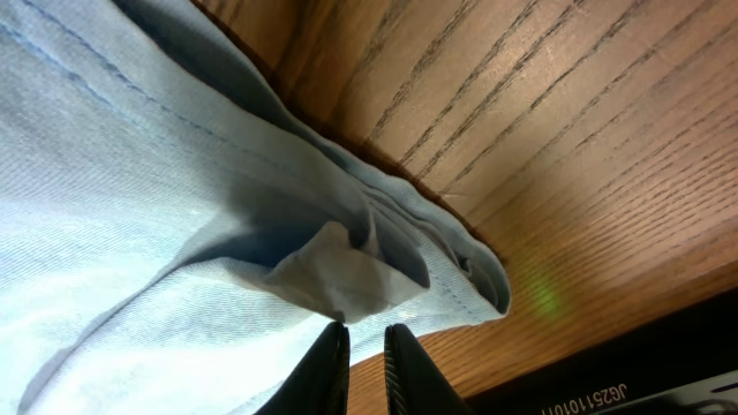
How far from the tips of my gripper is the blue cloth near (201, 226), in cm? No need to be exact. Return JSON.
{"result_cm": 6}
